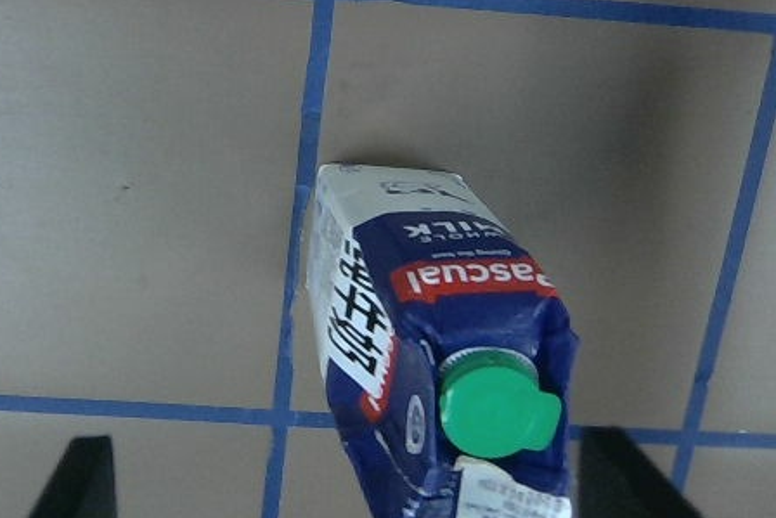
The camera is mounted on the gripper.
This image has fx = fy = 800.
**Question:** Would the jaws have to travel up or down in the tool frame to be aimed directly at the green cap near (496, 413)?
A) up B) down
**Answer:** B)

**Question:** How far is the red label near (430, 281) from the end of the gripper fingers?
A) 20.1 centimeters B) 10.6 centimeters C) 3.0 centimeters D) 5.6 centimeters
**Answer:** B)

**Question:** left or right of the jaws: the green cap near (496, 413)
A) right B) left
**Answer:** A)

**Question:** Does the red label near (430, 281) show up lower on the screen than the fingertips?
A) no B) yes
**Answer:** A)

